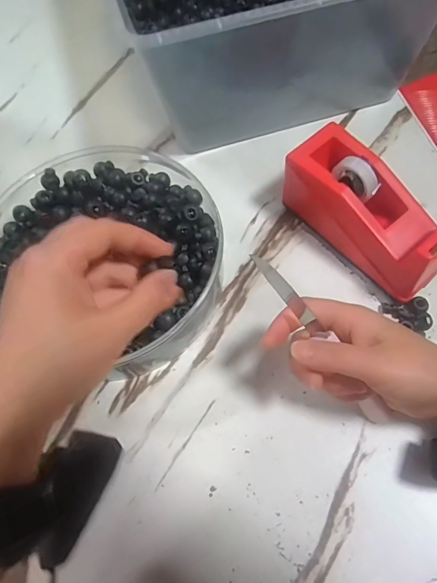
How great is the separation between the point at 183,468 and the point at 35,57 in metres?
0.506

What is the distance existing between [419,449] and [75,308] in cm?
26.4

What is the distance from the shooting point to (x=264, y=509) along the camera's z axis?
0.295 meters

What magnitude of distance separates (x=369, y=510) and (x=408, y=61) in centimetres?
41.2

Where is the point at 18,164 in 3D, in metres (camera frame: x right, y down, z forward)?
(-0.210, -0.134, 0.458)

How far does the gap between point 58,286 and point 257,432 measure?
0.193 metres

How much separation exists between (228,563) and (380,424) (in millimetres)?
150

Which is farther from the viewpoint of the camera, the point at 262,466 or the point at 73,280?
the point at 262,466

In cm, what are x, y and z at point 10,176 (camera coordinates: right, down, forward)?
(-21.7, -12.0, 45.4)

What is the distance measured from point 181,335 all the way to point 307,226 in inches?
6.08

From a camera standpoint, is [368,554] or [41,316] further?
[368,554]

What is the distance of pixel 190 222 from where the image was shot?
0.353 m

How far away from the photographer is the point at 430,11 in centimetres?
35.7

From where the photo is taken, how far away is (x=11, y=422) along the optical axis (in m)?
0.187

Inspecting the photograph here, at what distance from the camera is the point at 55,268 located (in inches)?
8.02

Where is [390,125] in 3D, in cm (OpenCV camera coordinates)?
(18.4, -17.6, 42.7)

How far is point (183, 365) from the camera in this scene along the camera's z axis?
34.7cm

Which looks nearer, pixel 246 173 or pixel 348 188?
pixel 348 188

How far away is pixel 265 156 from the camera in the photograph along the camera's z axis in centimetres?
43.2

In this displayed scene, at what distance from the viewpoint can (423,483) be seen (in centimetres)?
28.8

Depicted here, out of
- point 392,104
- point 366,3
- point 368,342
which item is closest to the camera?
point 368,342

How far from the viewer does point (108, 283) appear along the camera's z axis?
0.828ft

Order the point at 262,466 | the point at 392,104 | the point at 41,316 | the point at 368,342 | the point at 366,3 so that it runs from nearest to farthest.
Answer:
the point at 41,316 < the point at 368,342 < the point at 262,466 < the point at 366,3 < the point at 392,104
